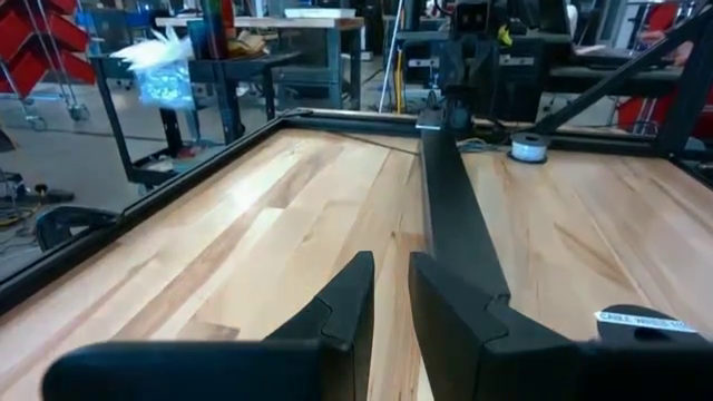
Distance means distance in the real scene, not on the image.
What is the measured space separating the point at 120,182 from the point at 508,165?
2.163m

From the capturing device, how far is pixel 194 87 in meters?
1.502

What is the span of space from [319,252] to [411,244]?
87mm

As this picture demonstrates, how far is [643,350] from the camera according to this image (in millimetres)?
34

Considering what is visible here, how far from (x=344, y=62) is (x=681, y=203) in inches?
88.36

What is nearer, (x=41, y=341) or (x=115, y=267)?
(x=41, y=341)

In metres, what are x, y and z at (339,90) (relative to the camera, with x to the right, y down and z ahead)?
(-0.131, -0.727, 2.319)

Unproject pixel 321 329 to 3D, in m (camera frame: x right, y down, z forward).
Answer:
(-0.006, 0.021, 0.061)

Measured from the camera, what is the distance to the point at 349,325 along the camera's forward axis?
2.44 inches

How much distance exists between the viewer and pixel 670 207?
396 mm

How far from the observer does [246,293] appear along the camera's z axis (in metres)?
0.289

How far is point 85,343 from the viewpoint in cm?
24.5

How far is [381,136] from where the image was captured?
23.75 inches

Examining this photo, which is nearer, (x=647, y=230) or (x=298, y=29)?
(x=647, y=230)

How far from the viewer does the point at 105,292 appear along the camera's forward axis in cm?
28.8

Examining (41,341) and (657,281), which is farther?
(657,281)

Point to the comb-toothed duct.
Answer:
[447,201]

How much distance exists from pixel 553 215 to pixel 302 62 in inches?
84.24
